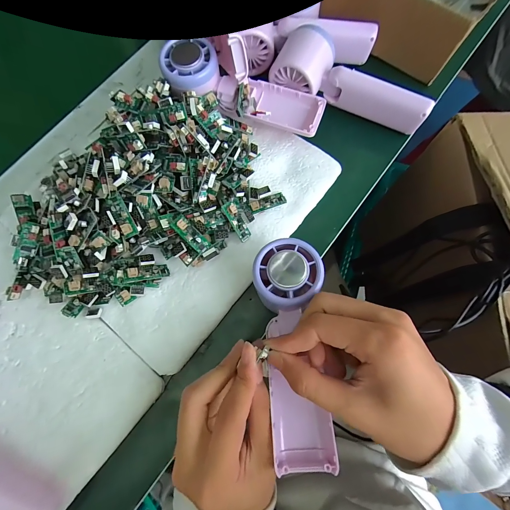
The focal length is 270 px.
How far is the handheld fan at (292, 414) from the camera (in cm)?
20.8
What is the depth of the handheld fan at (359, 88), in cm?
28.6
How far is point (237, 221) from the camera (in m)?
0.254
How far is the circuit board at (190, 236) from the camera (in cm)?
24.2
